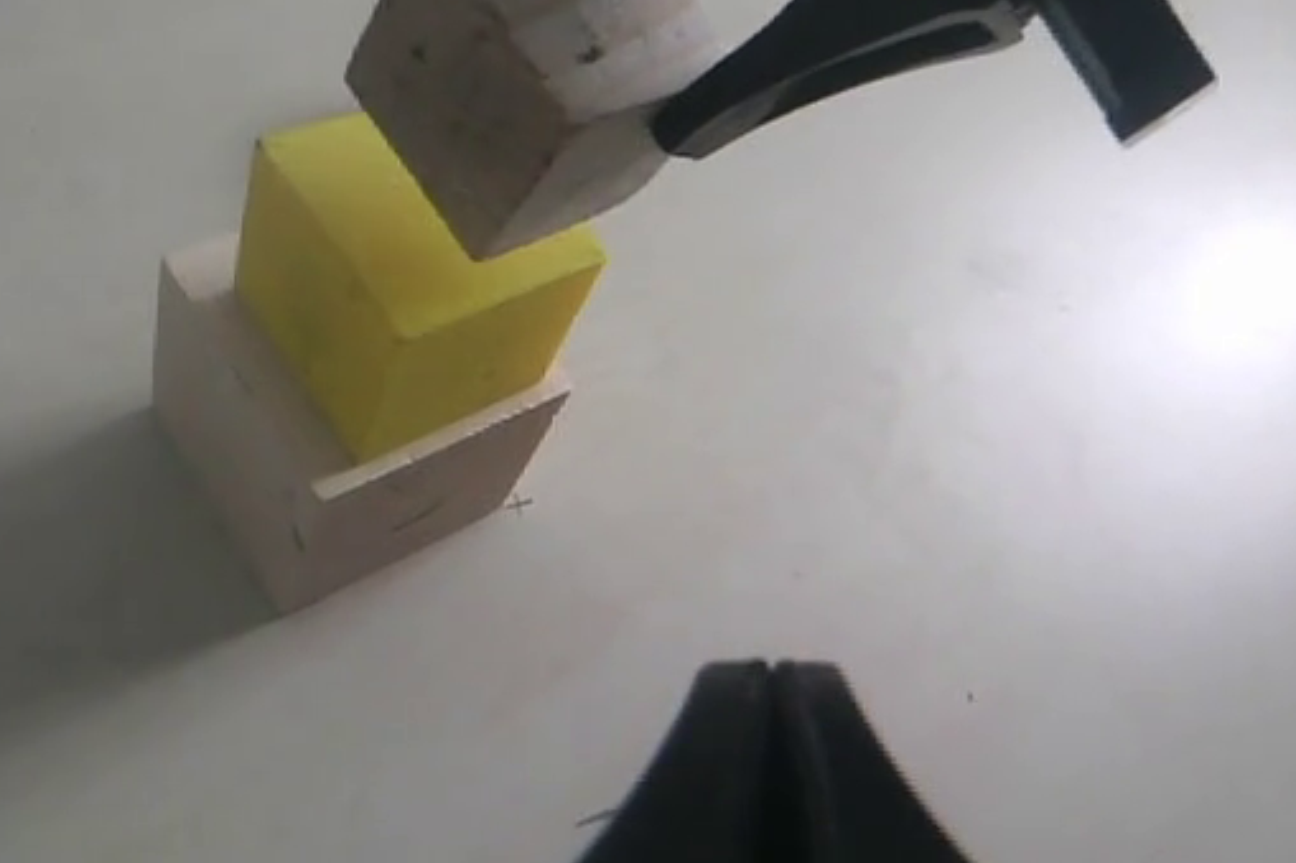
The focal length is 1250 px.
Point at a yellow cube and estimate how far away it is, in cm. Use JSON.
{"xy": [403, 337], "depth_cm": 27.3}
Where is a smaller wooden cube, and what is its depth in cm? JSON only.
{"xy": [319, 518], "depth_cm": 31.9}
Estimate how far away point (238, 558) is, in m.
0.370
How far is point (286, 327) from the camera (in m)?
0.310
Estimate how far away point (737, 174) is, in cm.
53.4
